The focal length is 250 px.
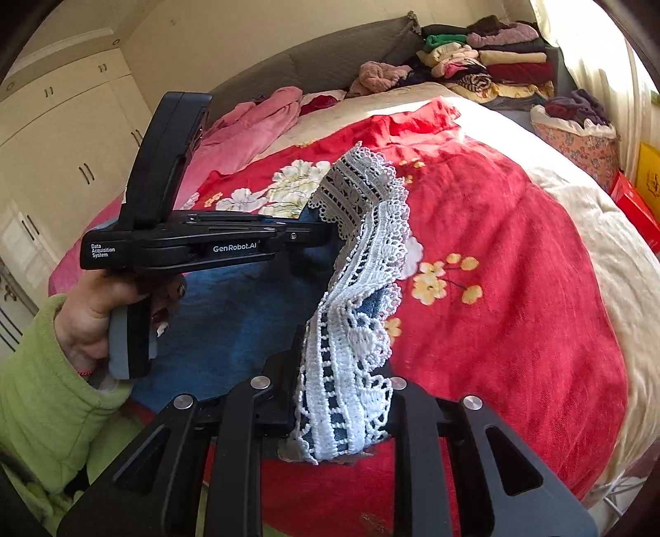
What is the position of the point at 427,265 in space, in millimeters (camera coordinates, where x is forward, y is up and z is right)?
(207, 6, 86)

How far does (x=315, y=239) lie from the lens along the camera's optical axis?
19.1cm

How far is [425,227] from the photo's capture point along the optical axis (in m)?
0.23

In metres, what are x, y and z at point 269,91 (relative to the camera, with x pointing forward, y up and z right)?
(1.731, 1.547, -0.498)

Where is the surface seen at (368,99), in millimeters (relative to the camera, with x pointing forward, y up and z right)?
(1196, 989, 235)

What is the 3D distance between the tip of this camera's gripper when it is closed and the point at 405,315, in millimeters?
78

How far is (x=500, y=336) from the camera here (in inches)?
5.27

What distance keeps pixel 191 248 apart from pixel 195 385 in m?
0.15

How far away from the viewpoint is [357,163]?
0.570 feet

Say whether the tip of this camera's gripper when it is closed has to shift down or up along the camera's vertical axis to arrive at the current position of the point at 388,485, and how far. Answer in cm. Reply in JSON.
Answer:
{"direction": "down", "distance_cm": 8.8}

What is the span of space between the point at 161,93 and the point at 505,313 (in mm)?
3327

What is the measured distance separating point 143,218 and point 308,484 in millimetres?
195

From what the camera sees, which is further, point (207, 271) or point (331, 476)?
point (207, 271)

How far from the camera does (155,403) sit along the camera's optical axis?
19.2 centimetres

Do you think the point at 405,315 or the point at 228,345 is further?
the point at 228,345

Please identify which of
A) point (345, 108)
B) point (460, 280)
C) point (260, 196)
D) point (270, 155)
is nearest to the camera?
point (460, 280)

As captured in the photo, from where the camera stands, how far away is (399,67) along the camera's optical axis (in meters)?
1.25

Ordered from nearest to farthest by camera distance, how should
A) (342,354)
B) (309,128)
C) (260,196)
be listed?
(342,354)
(260,196)
(309,128)

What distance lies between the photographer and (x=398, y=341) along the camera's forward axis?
170mm

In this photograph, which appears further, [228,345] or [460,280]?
[228,345]

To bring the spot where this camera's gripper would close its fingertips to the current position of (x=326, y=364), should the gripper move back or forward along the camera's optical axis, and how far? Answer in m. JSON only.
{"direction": "back", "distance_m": 0.049}

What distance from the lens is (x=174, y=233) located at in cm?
11.4

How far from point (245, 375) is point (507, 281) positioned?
22.1cm

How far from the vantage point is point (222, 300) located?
25.5 cm

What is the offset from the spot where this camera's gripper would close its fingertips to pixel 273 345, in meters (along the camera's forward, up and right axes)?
(0.072, -0.024, -0.046)

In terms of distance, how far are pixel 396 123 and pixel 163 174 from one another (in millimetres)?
476

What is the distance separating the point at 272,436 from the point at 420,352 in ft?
0.39
